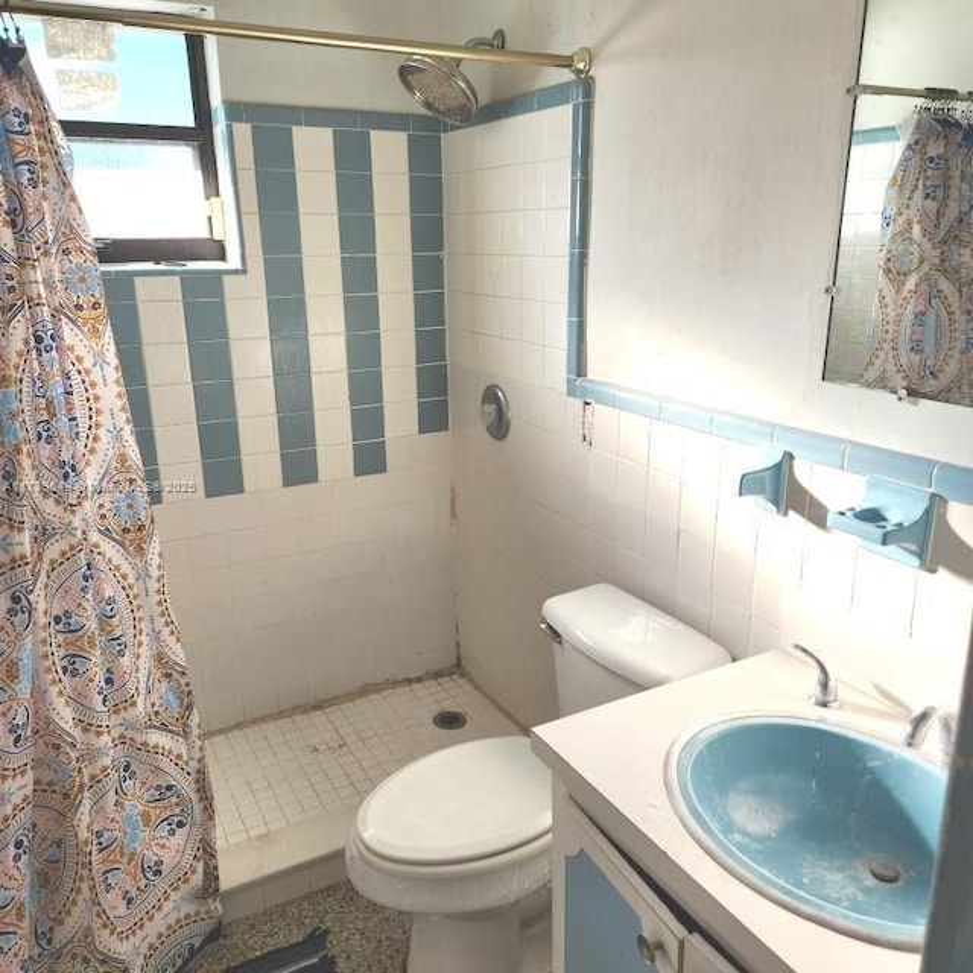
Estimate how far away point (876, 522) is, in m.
1.246
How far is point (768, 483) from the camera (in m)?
1.461
